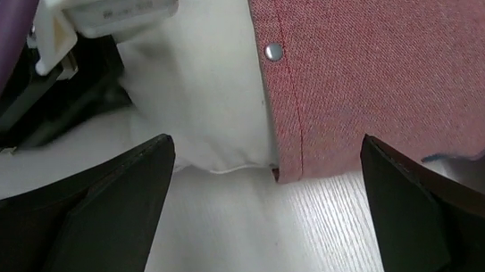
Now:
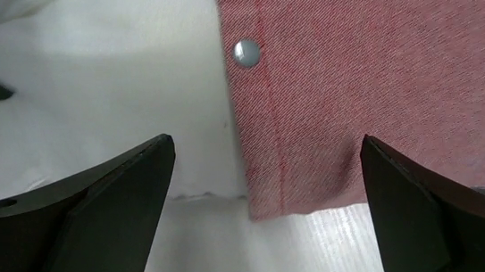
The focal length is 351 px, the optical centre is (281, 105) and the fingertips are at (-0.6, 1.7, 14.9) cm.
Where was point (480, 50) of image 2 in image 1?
[435, 44]
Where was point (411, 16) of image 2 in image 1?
[383, 22]
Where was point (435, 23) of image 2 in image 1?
[401, 27]
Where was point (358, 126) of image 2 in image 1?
[351, 96]
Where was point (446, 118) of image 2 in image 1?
[416, 92]
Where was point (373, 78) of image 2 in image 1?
[361, 64]
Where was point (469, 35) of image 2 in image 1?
[426, 34]
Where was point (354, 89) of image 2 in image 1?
[348, 72]
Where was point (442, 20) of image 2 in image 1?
[405, 24]
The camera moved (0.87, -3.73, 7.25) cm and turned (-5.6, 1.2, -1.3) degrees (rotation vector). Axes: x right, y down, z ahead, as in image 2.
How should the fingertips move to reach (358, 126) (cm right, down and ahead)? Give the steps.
In image 1: (351, 96)
Lens distortion: small
Without the rotation = (351, 96) rotated by (5.6, -1.2, 1.3) degrees = (344, 63)
Disparity in y = 63 - 126 = -63 px
Pixels from centre = 63 - 105 = -42 px
Depth = (focal length × move down - pixels from centre × move ahead) / disparity = (351 × (-3.73) - (-42) × 7.25) / (-63) = (-1309.23 - (-304.5)) / (-63) = -1004.73 / (-63) = 15.9 cm
Right of the camera = (x - centre x) × depth / focal length = (358 - 281) × 15.9 / 351 = 3.5 cm
Down from the camera = (y - centre y) × depth / focal length = (126 - 105) × 15.9 / 351 = 1.0 cm
Offset = (right, down, depth) - fingertips = (3.5, 1.0, 15.9) - (-0.6, 1.7, 14.9) = (4.1, -0.7, 1.0) cm
Between the fingers? maybe
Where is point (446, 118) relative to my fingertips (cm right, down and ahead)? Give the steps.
In image 1: (416, 92)
Lens distortion: small
Without the rotation = (416, 92) rotated by (5.6, -1.2, 1.3) degrees = (409, 61)
Disparity in y = 61 - 118 = -57 px
Pixels from centre = 61 - 105 = -44 px
Depth = (focal length × move down - pixels from centre × move ahead) / disparity = (351 × (-3.73) - (-44) × 7.25) / (-57) = (-1309.23 - (-319)) / (-57) = -990.23 / (-57) = 17.4 cm
Right of the camera = (x - centre x) × depth / focal length = (446 - 281) × 17.4 / 351 = 8.2 cm
Down from the camera = (y - centre y) × depth / focal length = (118 - 105) × 17.4 / 351 = 0.6 cm
Offset = (right, down, depth) - fingertips = (8.2, 0.6, 17.4) - (-0.6, 1.7, 14.9) = (8.8, -1.1, 2.5) cm
Between the fingers? no
